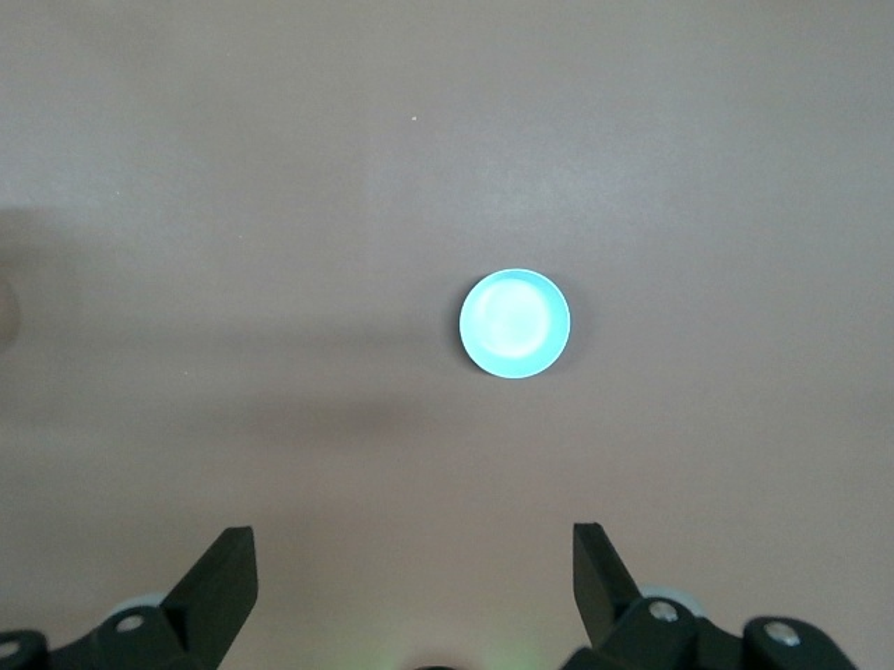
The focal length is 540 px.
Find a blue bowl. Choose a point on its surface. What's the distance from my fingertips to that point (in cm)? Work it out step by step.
Where the fingertips would meet: at (414, 533), depth: about 16.4 cm
Blue bowl: at (513, 314), depth: about 60.0 cm
Ahead = object depth - fingertip depth = 60.0 - 16.4 = 43.6 cm
Right of the fingertips: about 8.0 cm
Down from the fingertips: about -8.5 cm
Distance = sqrt(ahead^2 + right^2 + down^2) = sqrt(43.6^2 + 8.0^2 + (-8.5)^2) = 45.1 cm
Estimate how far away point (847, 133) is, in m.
0.584
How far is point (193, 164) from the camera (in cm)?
59.6
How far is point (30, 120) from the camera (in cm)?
59.0
